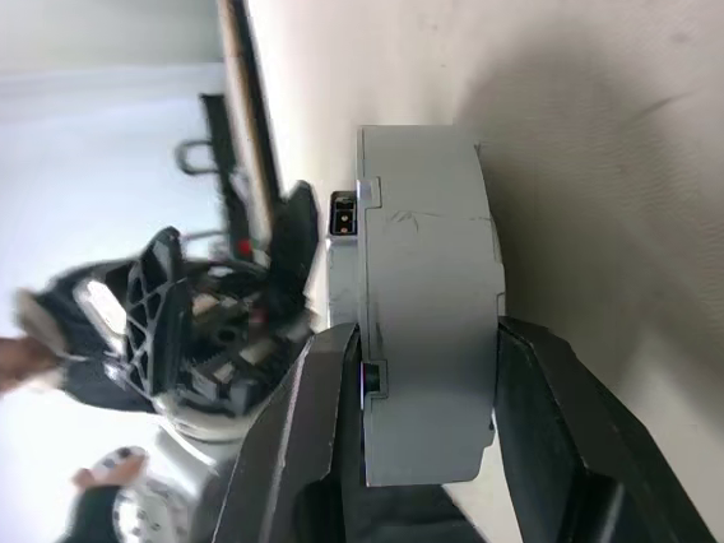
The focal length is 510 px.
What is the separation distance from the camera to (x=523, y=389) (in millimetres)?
77

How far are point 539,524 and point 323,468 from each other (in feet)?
0.114

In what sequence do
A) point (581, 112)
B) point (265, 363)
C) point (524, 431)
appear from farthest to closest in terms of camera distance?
point (265, 363), point (581, 112), point (524, 431)

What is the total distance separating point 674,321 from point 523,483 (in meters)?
0.042

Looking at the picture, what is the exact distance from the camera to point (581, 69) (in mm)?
99

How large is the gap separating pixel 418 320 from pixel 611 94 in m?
0.056

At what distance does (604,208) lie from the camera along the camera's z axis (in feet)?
0.330

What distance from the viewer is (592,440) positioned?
6.2 cm

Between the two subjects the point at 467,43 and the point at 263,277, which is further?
the point at 263,277

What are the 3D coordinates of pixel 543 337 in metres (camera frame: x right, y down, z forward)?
(0.029, 0.011, 0.080)

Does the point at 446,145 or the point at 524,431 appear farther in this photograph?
the point at 446,145

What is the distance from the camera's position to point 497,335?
3.45 inches

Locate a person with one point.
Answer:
(40, 347)

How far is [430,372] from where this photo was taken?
0.293 ft

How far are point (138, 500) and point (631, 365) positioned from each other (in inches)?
11.11

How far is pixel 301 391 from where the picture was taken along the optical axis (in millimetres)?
71

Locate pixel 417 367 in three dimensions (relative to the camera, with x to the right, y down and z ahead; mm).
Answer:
(10, 17, 89)

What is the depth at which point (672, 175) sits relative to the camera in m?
0.084
